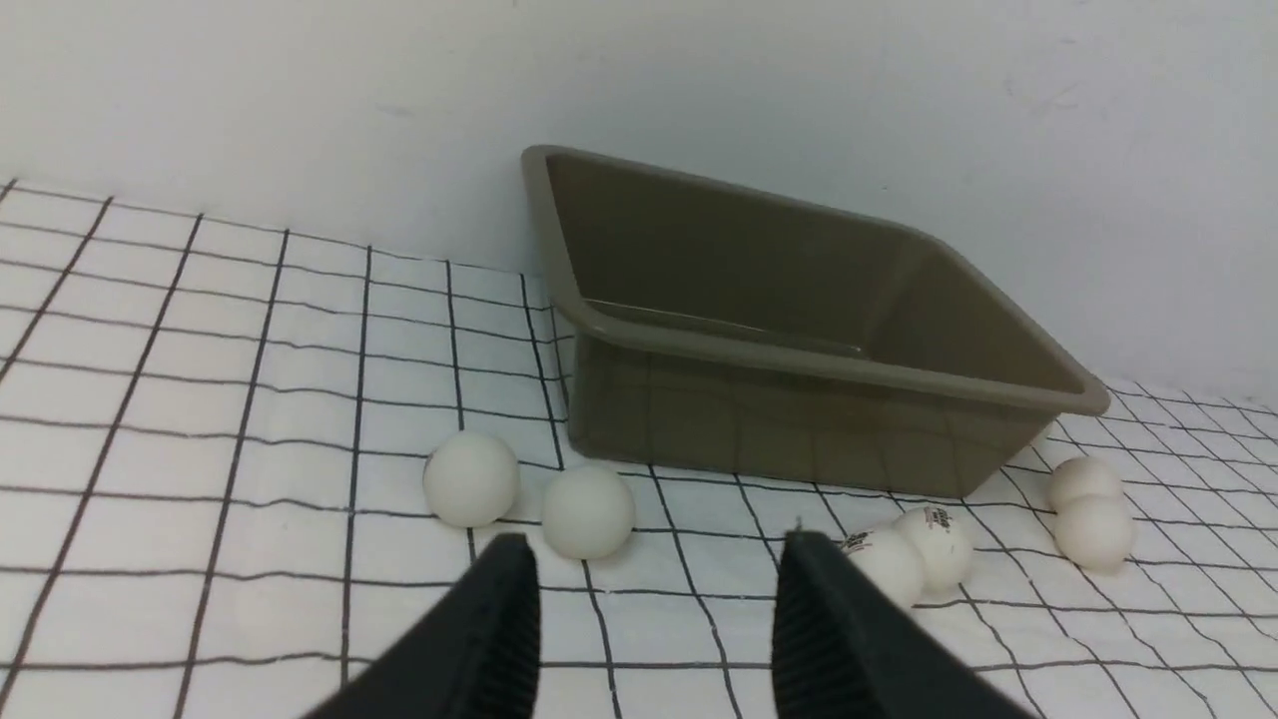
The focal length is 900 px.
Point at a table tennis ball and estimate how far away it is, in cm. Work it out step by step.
Location: (472, 467)
Edges: (423, 479), (518, 479)
Apparent span = 518 − 423 = 95 px
True span ≈ 3.8 cm
Depth = focal length × true span ÷ apparent span = 900 × 3.8 ÷ 95 = 36.0 cm
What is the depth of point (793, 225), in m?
0.584
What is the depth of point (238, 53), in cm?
48.6
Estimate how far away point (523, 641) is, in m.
0.102
